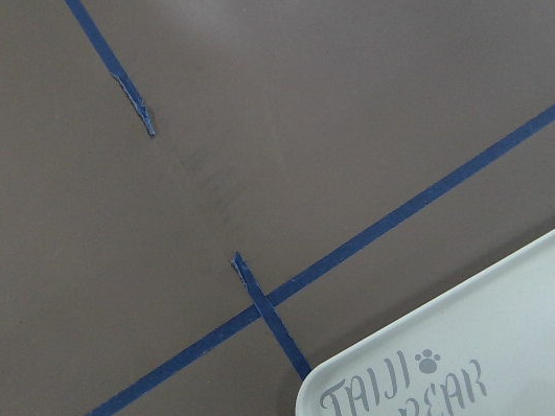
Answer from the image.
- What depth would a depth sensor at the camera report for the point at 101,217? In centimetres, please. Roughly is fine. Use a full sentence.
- In camera coordinates, the point at 101,217 has a depth of 35 cm.
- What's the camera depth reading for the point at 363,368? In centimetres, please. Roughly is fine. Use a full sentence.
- The camera is separated from the point at 363,368 by 32 cm.
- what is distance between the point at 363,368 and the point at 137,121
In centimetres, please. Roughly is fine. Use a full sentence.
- The point at 363,368 and the point at 137,121 sit about 24 cm from each other.
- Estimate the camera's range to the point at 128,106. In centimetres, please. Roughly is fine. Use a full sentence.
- The camera depth at the point at 128,106 is 36 cm.
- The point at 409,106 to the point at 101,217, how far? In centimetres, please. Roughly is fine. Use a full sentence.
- The distance from the point at 409,106 to the point at 101,217 is 24 cm.
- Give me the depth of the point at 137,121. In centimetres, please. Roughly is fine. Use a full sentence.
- Measured from the camera, the point at 137,121 is 36 cm away.
